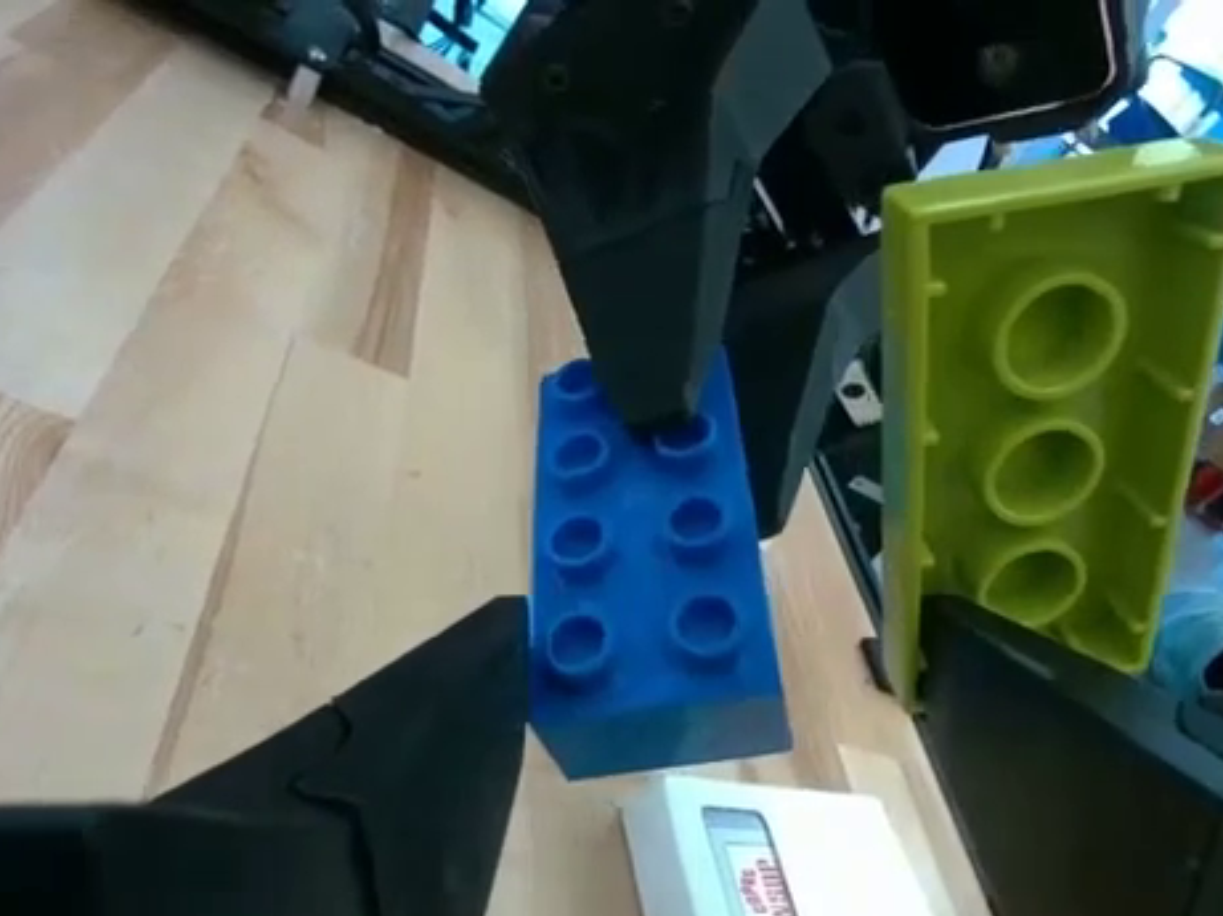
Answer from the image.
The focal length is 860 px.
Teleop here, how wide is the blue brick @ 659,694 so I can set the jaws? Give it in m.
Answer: about 0.030 metres
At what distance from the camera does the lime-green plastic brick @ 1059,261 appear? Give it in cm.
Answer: about 9.1 centimetres
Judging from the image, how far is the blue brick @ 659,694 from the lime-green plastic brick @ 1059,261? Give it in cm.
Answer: about 6.5 centimetres
